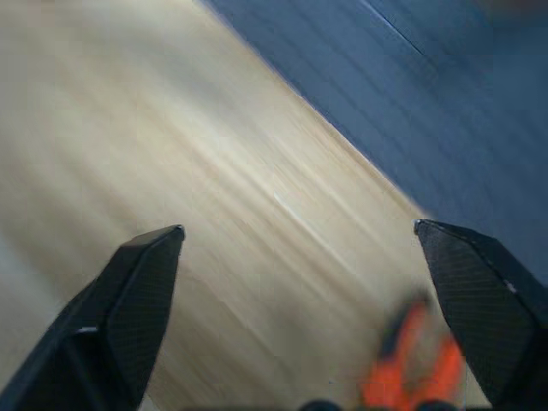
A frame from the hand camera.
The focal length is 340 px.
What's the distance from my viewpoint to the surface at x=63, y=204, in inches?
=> The surface at x=63, y=204 sits about 7.0 in away.
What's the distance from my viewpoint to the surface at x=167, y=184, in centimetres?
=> Roughly 20.2 cm.
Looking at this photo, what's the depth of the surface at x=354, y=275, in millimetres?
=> 218 mm or so.
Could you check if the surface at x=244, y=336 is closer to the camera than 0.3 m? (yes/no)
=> yes
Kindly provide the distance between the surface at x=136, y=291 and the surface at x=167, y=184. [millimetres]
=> It's about 140 mm.
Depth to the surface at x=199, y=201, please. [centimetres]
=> It's about 20.3 cm away.
